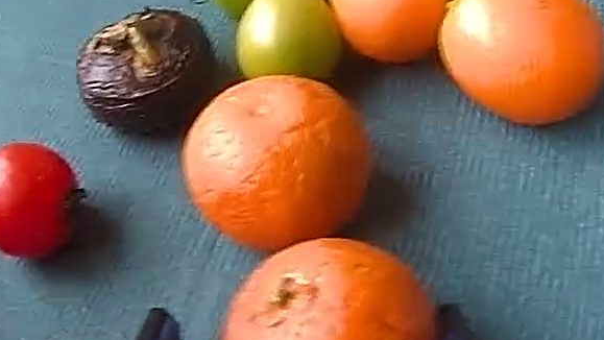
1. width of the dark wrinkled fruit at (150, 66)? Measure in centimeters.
About 3.8 centimeters.
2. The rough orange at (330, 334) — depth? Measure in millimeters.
About 101 millimeters.
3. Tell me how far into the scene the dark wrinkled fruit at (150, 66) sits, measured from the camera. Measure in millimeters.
About 164 millimeters.
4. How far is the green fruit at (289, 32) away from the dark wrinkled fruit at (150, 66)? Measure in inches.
About 1.5 inches.
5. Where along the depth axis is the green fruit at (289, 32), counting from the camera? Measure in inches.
About 6.3 inches.
